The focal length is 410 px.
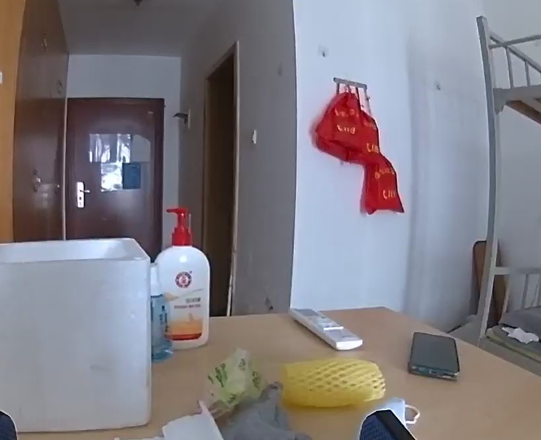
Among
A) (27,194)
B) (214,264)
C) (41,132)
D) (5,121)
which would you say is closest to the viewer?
(5,121)

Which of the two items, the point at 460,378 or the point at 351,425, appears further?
the point at 460,378

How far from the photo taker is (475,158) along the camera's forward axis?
2460mm

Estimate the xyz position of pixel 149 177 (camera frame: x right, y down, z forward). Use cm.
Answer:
(-125.3, -46.6, 418.3)

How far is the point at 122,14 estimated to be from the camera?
3.017 metres

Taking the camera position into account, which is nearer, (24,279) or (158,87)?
(24,279)

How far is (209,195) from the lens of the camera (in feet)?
10.667

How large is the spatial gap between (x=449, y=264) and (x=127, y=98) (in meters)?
3.460

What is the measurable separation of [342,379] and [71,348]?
27.3 cm

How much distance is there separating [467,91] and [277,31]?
132.2 centimetres

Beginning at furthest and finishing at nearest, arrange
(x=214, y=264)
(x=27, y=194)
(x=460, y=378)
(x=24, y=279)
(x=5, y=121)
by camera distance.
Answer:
(x=214, y=264), (x=27, y=194), (x=5, y=121), (x=460, y=378), (x=24, y=279)

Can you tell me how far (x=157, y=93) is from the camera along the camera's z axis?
417.5 cm

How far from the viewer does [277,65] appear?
6.822 feet

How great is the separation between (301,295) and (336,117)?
87.0cm

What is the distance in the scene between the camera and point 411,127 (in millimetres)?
2198

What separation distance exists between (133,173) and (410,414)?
409.8cm

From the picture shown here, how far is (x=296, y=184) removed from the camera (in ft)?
6.279

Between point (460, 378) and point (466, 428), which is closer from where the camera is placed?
point (466, 428)

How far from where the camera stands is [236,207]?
265.7cm

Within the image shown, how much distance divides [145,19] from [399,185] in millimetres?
2563

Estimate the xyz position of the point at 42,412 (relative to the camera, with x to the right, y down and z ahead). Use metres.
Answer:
(-0.201, 0.168, 0.291)

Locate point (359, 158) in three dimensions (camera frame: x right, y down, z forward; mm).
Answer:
(439, -306, 1965)

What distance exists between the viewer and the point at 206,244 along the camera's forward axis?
330.3 cm
